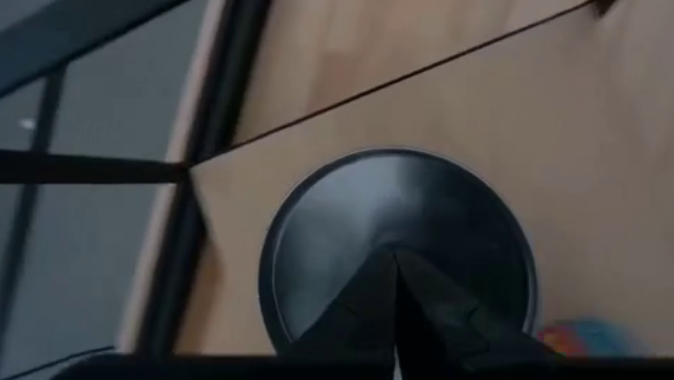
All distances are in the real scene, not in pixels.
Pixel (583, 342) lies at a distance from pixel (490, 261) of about 95 millimetres.
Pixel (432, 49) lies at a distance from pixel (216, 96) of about 123 millimetres.
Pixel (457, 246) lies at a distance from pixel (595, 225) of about 110 millimetres.
